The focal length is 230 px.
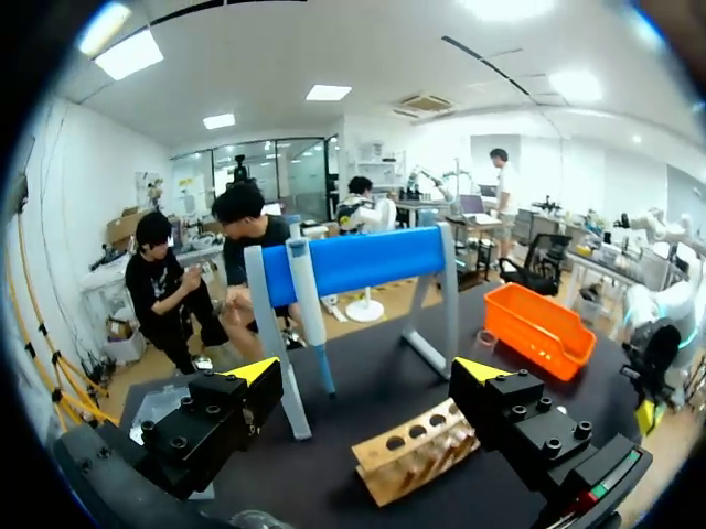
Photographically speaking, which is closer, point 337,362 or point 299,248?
point 299,248

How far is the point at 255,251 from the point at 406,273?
0.20m

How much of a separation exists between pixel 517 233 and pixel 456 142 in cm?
288.7

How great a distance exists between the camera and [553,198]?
348.2cm

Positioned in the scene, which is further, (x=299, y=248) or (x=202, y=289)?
(x=202, y=289)

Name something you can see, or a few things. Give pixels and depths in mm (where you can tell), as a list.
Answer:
- orange bin [537, 326]
- white-and-blue pipette [310, 320]: 251 mm
- blue stand [359, 261]: 300 mm
- wooden rack [418, 454]

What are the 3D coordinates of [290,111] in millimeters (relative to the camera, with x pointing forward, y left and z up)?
(3564, 1429, 3186)

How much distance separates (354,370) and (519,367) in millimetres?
346

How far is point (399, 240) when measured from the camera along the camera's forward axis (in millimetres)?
321

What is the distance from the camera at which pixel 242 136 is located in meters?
4.26

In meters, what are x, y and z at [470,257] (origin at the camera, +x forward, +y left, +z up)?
(2.564, -1.249, 0.219)

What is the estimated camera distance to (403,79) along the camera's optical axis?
2.38 meters

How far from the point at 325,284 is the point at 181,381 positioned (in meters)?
0.41

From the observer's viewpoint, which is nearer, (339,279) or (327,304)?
(339,279)

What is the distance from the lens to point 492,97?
8.000 feet

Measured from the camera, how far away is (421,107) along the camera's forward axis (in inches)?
135.02

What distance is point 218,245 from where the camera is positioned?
147.1 cm

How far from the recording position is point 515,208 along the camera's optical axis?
2.46 meters
